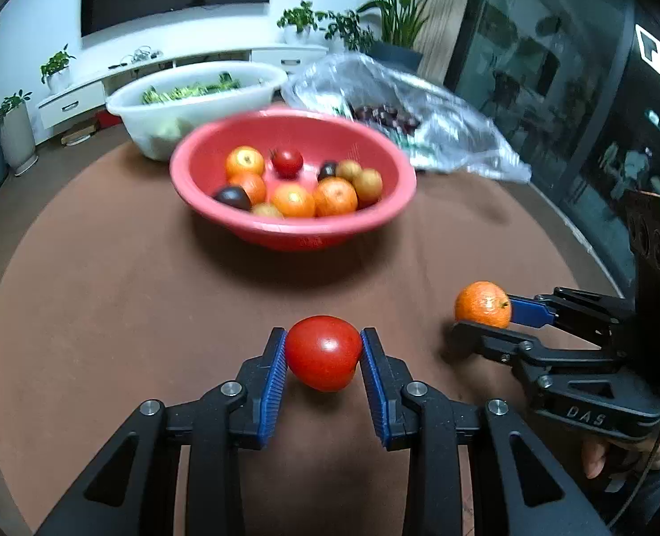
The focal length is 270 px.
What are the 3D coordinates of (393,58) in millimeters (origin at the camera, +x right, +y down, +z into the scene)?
(472, -1540, 1580)

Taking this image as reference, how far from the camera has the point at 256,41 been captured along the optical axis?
4.494 feet

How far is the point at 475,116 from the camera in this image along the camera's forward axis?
0.298 m

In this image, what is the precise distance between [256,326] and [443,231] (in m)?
0.207

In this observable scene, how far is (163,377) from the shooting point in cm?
13.9

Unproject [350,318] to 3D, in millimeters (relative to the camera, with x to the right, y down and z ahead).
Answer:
(14, 35, 189)

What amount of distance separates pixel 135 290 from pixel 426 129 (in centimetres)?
35.6

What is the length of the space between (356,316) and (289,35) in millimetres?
2059

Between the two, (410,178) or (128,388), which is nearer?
(128,388)

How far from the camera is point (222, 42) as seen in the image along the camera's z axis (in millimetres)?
1293

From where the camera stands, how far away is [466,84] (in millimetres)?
2037

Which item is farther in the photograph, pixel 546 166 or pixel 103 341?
pixel 546 166

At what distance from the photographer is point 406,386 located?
0.259 ft

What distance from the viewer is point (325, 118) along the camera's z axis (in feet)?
0.873

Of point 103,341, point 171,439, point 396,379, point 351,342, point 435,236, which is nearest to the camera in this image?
point 171,439

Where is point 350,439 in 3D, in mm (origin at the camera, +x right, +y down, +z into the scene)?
(12, 98, 138)

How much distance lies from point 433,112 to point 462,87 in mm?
2618

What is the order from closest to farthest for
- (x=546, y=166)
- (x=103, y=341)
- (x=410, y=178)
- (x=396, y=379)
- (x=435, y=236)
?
(x=396, y=379)
(x=103, y=341)
(x=410, y=178)
(x=435, y=236)
(x=546, y=166)

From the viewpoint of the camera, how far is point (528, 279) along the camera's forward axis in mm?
252

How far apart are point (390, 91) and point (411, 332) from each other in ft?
1.150

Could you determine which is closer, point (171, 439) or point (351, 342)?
point (171, 439)

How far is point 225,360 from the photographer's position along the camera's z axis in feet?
0.510

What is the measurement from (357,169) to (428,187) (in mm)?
127
